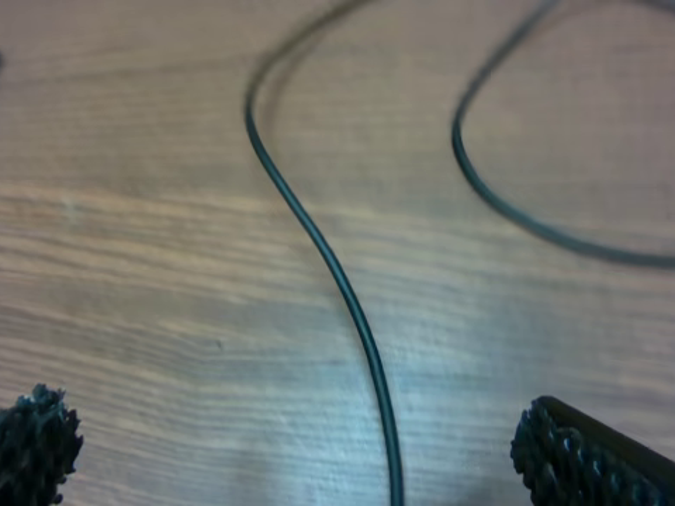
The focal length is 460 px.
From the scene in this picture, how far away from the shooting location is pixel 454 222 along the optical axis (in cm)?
21.1

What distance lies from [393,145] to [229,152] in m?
0.088

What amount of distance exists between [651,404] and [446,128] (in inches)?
5.82

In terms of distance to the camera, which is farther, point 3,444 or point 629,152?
point 629,152

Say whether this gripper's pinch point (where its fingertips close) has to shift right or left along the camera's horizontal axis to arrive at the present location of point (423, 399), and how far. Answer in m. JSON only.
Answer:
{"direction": "right", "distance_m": 0.039}

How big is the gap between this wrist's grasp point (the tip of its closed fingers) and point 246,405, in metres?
0.094

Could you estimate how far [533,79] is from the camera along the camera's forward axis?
0.818 feet

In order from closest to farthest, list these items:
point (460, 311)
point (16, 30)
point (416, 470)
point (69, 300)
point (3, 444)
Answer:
point (3, 444), point (416, 470), point (460, 311), point (69, 300), point (16, 30)

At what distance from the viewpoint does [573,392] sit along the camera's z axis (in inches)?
6.77

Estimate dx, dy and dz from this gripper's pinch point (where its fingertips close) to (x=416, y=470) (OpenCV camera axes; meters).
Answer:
(0.035, 0.043, 0.069)

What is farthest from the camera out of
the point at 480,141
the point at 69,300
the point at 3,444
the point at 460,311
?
the point at 480,141

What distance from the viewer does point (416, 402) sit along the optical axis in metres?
0.175

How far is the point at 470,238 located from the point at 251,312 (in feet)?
0.336

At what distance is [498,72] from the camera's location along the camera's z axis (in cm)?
25.4

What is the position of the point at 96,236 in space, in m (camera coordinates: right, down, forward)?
(-0.125, -0.008, 0.228)

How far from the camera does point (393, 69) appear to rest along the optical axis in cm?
26.4

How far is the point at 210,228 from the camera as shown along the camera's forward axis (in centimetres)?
22.3

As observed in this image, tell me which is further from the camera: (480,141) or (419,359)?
(480,141)

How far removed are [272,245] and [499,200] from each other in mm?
107

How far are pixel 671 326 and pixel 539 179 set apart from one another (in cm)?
8.0

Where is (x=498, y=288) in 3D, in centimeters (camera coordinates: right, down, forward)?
(6.6, 1.5, 19.4)

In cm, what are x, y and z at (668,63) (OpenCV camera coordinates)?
(17.0, -9.8, 24.5)

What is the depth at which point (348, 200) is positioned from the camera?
22.3 centimetres

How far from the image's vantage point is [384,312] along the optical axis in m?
0.194

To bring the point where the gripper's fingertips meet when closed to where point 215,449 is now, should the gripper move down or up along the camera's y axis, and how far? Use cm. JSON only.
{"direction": "down", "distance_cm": 4.1}

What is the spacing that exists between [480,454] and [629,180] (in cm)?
14.0
